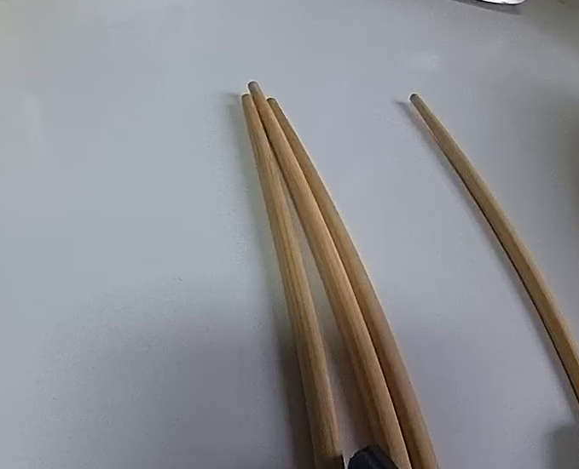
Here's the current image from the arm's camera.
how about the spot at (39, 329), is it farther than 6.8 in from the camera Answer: Nope.
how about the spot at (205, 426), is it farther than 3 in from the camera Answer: Yep.
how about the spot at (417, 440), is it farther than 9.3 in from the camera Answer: Nope.
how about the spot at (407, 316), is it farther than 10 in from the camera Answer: Nope.
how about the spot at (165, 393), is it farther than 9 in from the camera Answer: Nope.
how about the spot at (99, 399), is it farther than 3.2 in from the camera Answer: Yep.
